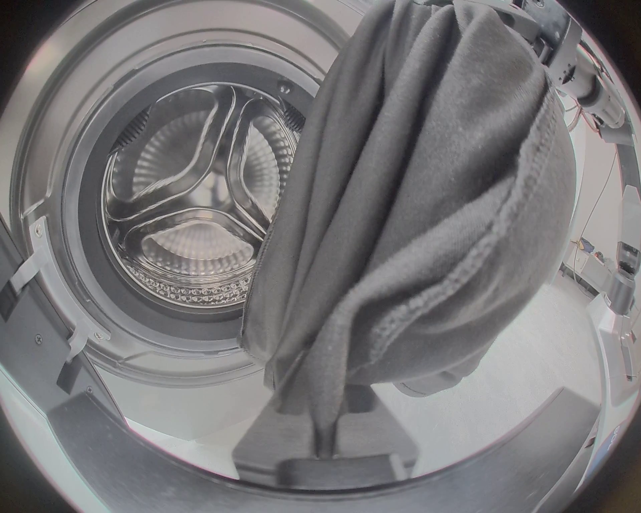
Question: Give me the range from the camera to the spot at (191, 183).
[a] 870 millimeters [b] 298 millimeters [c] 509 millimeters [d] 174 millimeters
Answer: b

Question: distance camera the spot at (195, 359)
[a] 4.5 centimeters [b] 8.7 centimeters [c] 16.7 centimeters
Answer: c

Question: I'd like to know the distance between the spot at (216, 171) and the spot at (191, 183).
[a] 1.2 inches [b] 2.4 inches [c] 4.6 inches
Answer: b

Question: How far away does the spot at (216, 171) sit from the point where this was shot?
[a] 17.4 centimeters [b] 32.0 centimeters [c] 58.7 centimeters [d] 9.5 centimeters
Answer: b

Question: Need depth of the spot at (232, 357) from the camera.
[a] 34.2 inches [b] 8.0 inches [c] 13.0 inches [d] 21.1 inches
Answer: b

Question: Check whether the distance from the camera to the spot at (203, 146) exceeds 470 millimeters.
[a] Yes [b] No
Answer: b

